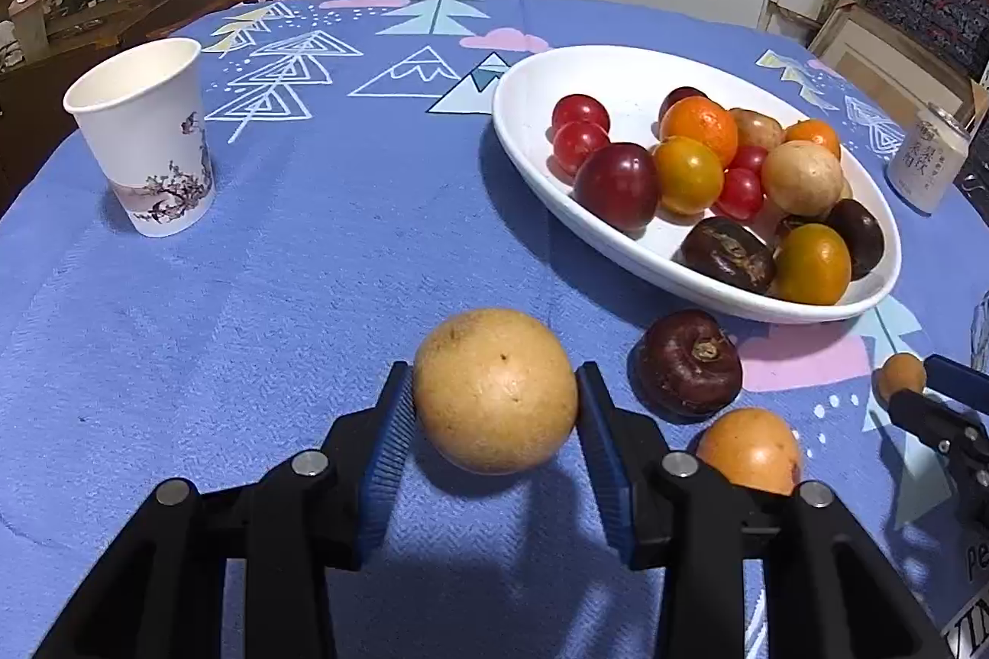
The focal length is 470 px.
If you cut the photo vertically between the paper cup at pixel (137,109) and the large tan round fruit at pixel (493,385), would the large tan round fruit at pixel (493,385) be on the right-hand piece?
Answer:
Yes
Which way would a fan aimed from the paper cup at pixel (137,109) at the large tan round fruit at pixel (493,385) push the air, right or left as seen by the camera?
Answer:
Right
